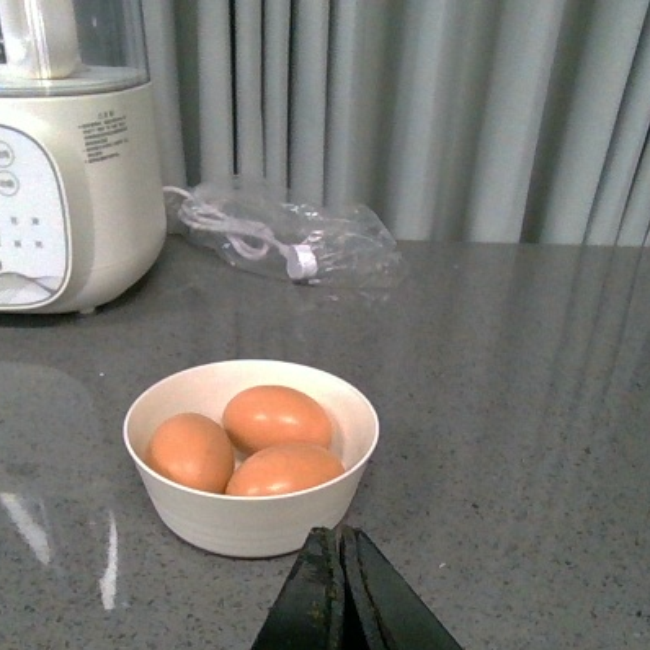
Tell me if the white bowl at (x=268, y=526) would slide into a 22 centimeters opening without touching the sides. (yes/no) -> yes
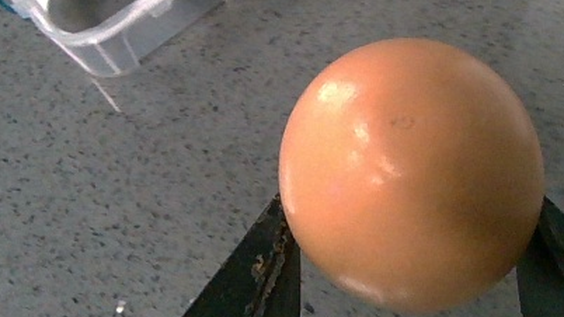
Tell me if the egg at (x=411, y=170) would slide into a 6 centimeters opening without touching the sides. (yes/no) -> yes
